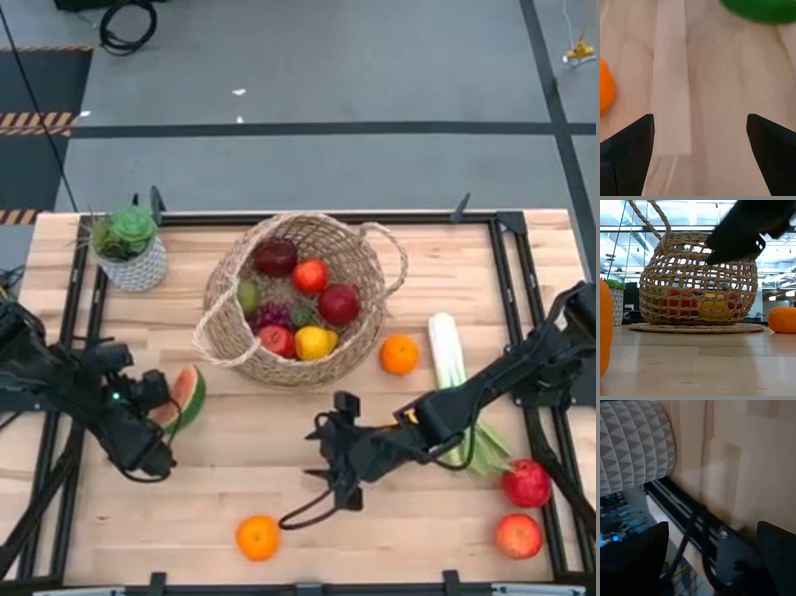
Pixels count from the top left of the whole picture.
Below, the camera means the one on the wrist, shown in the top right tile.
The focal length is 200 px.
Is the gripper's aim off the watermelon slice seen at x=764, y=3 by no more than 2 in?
nope
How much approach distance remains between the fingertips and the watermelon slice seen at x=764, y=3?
approx. 20.2 cm
